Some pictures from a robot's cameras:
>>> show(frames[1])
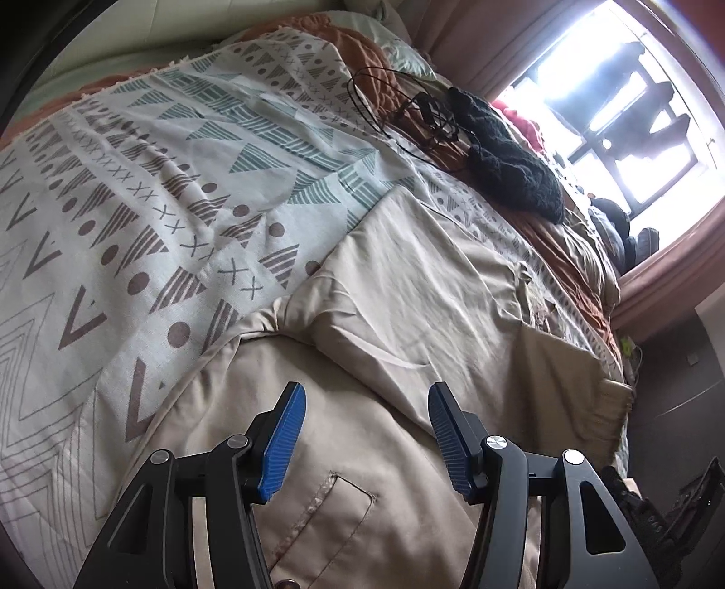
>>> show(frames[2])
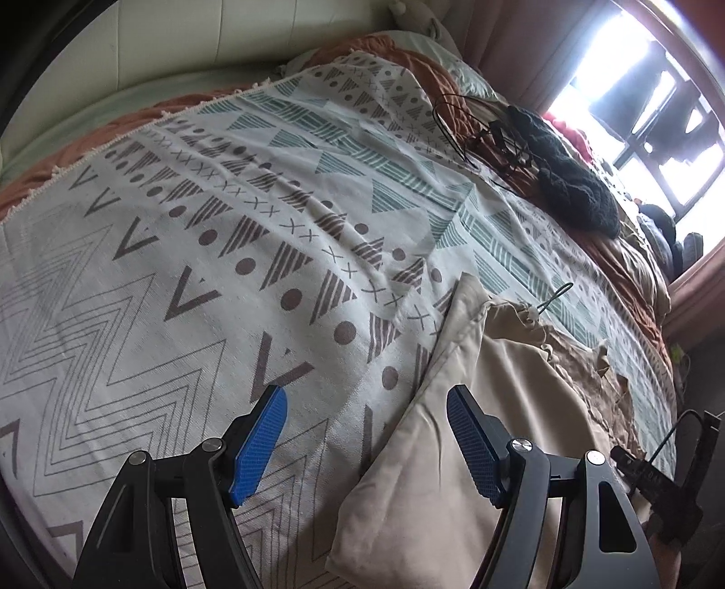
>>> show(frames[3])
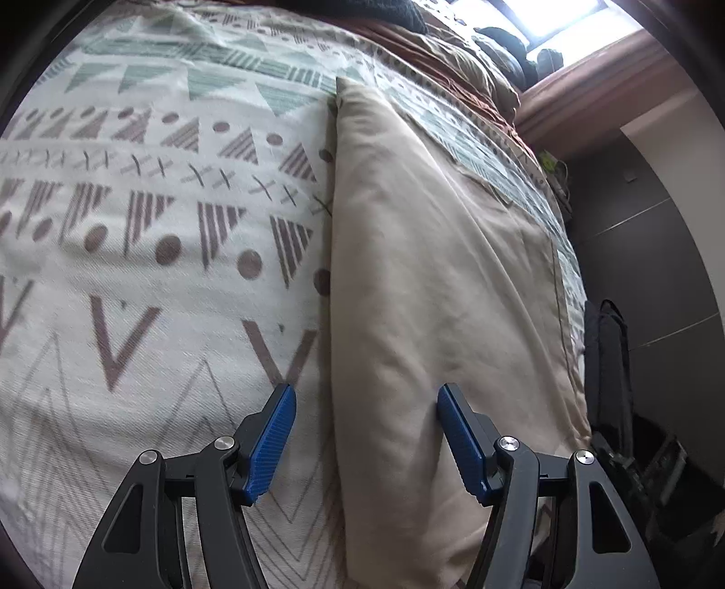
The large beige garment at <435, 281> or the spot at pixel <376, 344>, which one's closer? Of the spot at pixel <376, 344> and the large beige garment at <435, 281>, the shallower in depth is the spot at pixel <376, 344>.
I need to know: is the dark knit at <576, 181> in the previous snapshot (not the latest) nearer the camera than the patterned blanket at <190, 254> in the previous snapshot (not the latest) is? No.
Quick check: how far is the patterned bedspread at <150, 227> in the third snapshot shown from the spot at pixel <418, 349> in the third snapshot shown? Straight-line distance, the patterned bedspread at <150, 227> in the third snapshot shown to the spot at pixel <418, 349> in the third snapshot shown: 14.5 centimetres.
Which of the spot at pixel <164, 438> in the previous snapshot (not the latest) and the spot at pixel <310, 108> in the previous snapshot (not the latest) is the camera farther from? Between the spot at pixel <164, 438> in the previous snapshot (not the latest) and the spot at pixel <310, 108> in the previous snapshot (not the latest), the more distant from the lens is the spot at pixel <310, 108> in the previous snapshot (not the latest).
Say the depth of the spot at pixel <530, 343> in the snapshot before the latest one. The distance between the camera and the spot at pixel <530, 343> in the snapshot before the latest one comes out to 25.0 centimetres.
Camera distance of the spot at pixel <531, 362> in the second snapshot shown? Looking through the camera, the spot at pixel <531, 362> in the second snapshot shown is about 22.9 centimetres away.
